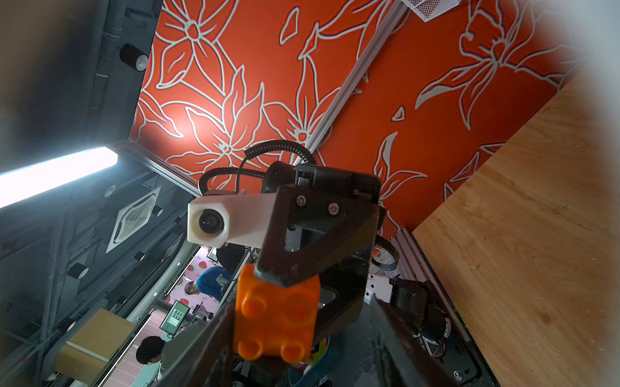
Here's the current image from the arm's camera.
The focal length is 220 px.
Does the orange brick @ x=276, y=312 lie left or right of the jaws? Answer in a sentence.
With the gripper as reference, the orange brick @ x=276, y=312 sits to the left.
